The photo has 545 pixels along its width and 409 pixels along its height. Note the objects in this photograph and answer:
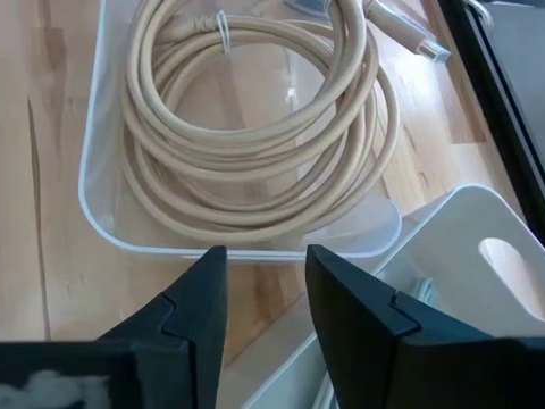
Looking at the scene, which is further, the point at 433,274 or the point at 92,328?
the point at 433,274

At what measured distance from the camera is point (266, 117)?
0.857 ft

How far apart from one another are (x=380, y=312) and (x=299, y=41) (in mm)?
183

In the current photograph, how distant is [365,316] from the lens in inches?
2.96

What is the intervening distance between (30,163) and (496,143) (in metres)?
0.360

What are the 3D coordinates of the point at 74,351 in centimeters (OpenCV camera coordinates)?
(-1.9, 1.4, 3.3)

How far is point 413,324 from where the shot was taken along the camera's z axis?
0.067 m

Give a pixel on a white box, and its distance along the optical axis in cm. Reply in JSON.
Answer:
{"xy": [469, 261], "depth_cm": 23.3}

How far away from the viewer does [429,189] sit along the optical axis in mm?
295

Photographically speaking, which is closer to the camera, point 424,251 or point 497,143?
point 424,251

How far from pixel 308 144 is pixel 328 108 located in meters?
0.024

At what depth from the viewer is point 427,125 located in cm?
31.5

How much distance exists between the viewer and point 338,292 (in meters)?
0.087

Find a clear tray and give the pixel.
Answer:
[106, 216]

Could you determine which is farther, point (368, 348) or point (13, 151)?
point (13, 151)

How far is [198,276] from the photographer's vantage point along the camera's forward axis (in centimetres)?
8.2

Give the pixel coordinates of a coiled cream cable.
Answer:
(253,125)

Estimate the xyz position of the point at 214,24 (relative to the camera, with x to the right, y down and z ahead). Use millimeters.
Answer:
(-35, -108, 219)

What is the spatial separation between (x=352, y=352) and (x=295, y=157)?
110 mm

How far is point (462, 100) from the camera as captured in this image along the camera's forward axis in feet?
1.114
